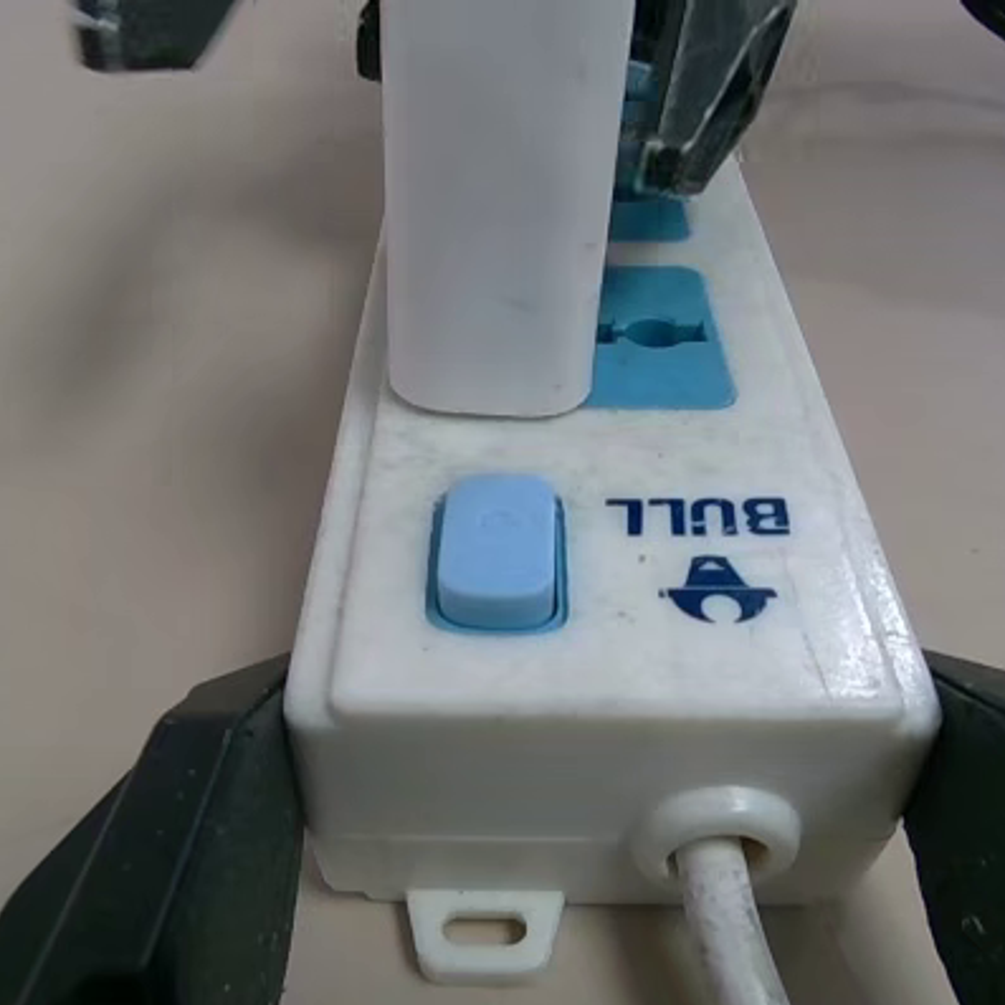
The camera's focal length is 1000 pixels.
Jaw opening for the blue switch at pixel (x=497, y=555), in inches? 0.5 inches
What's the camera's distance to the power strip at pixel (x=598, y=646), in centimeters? 8.9 centimeters
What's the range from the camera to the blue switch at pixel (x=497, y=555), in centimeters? 9.2 centimeters
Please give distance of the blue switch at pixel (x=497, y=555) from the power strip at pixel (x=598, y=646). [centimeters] 1.2 centimeters
